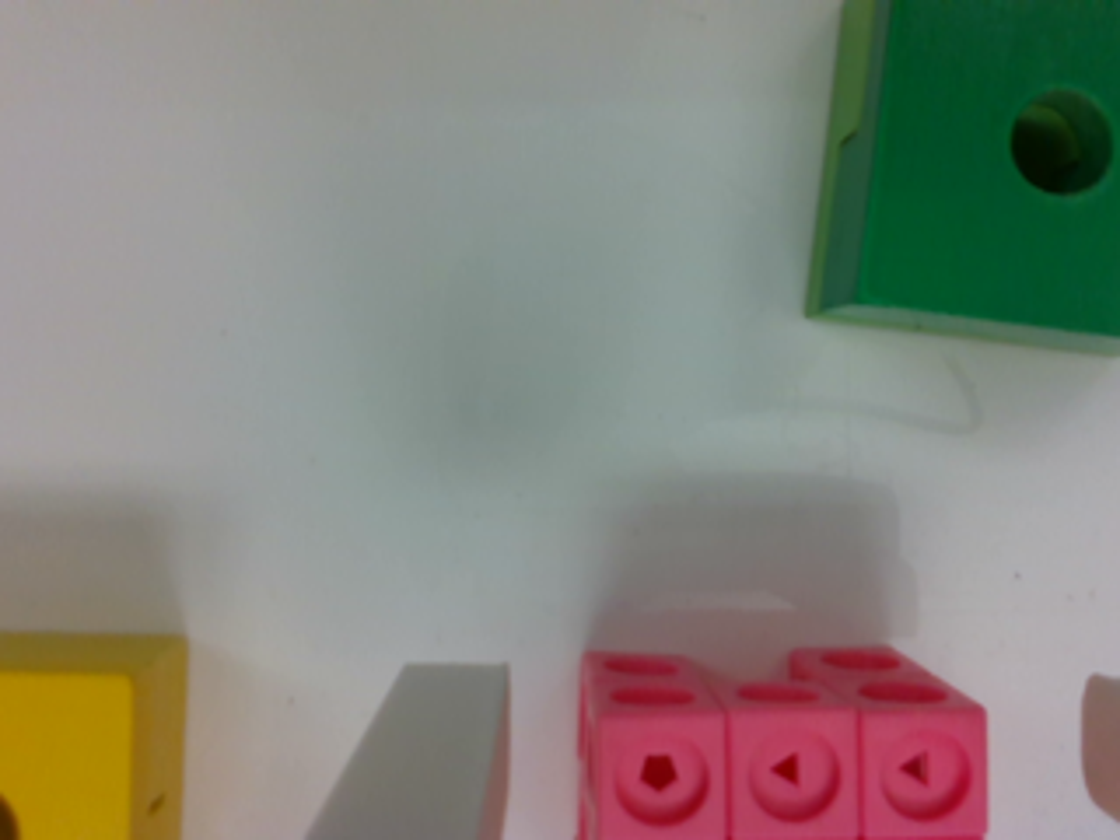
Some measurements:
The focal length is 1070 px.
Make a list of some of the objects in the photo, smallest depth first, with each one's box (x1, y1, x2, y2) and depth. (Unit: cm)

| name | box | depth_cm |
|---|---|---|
| pink interlocking cube block | [584, 679, 728, 840] | 15.5 |
| pink interlocking cube block | [714, 682, 861, 840] | 15.5 |
| pink interlocking cube block | [822, 654, 987, 840] | 15.7 |
| yellow block | [0, 634, 186, 840] | 15.8 |
| green block with hole | [808, 0, 1120, 354] | 16.6 |
| pink interlocking cube block | [791, 648, 928, 686] | 18.0 |

